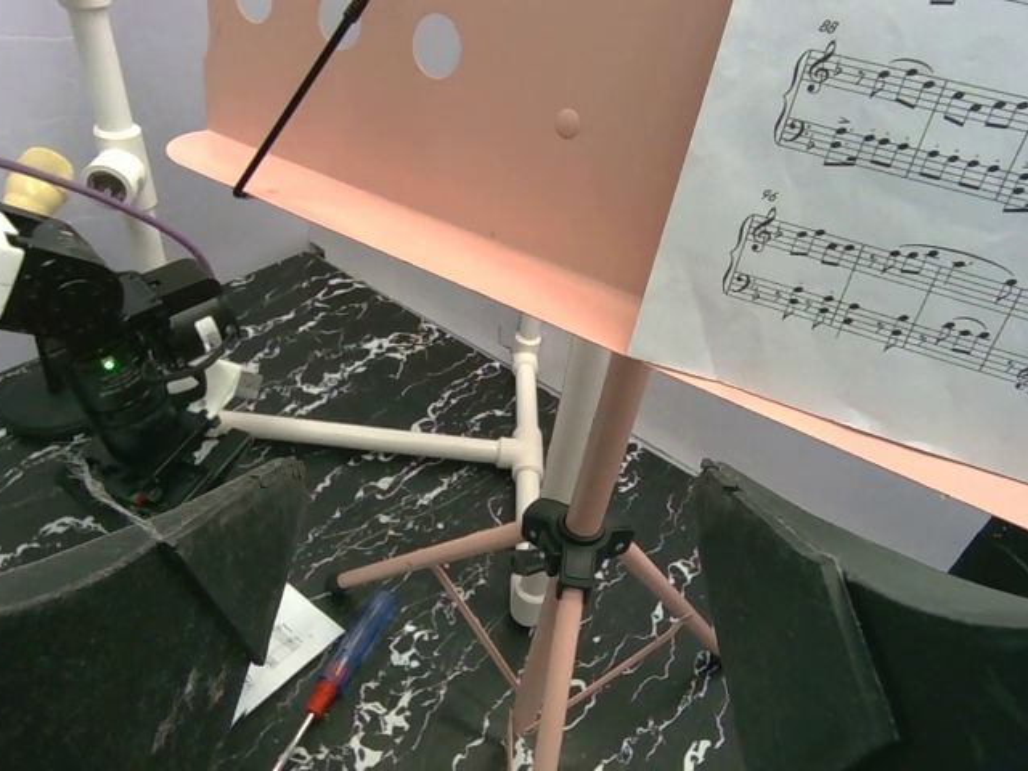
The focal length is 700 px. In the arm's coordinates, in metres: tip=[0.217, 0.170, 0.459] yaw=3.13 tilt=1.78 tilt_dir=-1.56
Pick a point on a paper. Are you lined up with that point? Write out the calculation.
Paper: pixel (932, 272)
Going straight down, the gripper lands: below the picture
Gap right in the picture ~ 0.105 m
Gap up in the picture ~ 0.046 m
Picture right, in the arm's axes = (cos(yaw), sin(yaw)) = (cos(3.13), sin(3.13)) = (-1.000, 0.012)
Picture up, in the arm's axes = (-sin(yaw), cos(yaw)) = (-0.012, -1.000)
Move = gap right * picture right + gap up * picture up = 0.105 * (-1.000, 0.012) + 0.046 * (-0.012, -1.000) = (-0.106, -0.045) m
Target = tip + move = (0.217, 0.170) + (-0.106, -0.045) = (0.111, 0.125) m
Distance to move = sqrt((-0.106)**2 + (-0.045)**2) = 0.115 m
Lined up (within 0.02 m)? 0.115 >= 0.02, so no
